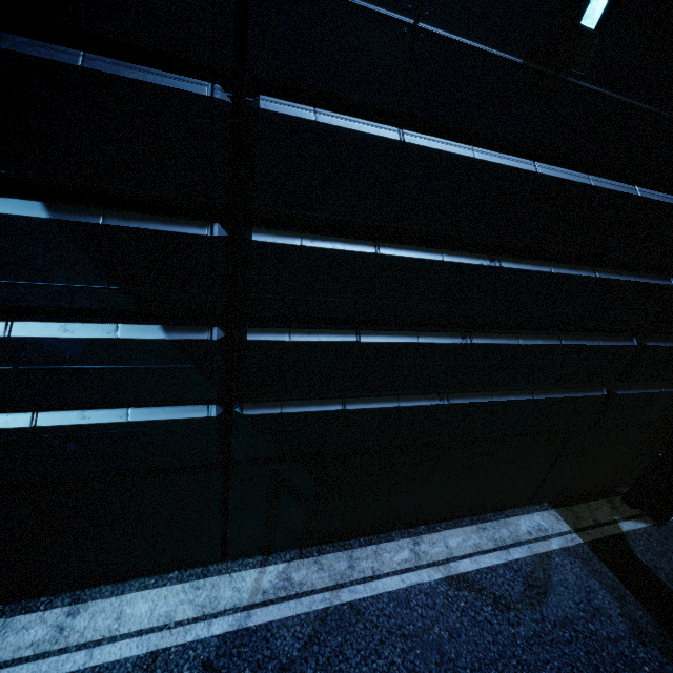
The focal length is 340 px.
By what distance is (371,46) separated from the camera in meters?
2.62

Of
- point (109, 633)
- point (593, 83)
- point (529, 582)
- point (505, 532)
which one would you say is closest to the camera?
point (593, 83)

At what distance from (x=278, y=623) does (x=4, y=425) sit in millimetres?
4069

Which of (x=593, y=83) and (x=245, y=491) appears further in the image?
(x=245, y=491)

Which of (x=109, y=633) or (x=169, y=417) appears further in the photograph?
(x=109, y=633)

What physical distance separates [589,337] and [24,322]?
6479 millimetres

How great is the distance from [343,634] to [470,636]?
1833 mm

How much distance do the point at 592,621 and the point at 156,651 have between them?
20.6ft

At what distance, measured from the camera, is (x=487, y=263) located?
3.64 meters

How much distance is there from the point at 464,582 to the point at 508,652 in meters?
0.93

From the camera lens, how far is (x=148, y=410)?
3.38 metres

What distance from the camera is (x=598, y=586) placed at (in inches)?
226

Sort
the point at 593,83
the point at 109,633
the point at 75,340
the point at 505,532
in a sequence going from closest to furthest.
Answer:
the point at 75,340
the point at 593,83
the point at 109,633
the point at 505,532

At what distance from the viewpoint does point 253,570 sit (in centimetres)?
507

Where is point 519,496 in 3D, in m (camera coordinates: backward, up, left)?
(-6.73, -3.21, -3.67)

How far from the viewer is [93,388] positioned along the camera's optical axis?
3.05 meters

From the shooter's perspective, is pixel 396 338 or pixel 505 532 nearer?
pixel 396 338

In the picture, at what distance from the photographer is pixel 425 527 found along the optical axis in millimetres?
6191

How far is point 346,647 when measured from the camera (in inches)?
174

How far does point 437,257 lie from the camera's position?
135 inches

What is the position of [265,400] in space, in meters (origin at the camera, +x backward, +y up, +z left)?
(-3.79, -0.72, 0.80)

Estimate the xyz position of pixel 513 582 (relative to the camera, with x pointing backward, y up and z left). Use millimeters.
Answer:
(-5559, -4056, -2927)

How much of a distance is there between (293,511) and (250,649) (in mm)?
1610
